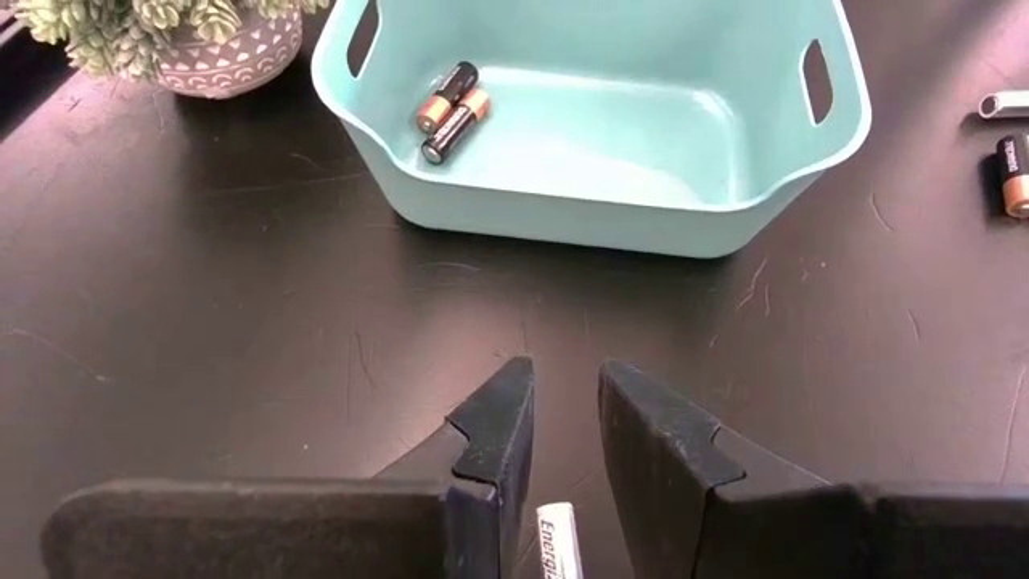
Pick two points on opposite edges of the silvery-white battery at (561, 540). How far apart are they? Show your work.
True span ≈ 1.4 cm
Edges: (538, 543), (578, 539)
Span in pixels = √((578 − 538)² + (543 − 539)²) = 40 px
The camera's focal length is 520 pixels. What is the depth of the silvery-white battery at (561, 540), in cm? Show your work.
Distance from the camera = focal length × true span / span in pixels = 520 × 1.4 / 40 = 18.2 cm
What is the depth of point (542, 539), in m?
0.18
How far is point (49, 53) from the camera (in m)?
0.31
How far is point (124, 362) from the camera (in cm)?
21.6
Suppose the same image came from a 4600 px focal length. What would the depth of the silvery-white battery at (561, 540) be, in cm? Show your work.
Distance from the camera = focal length × true span / span in pixels = 4600 × 1.4 / 40 = 161.0 cm
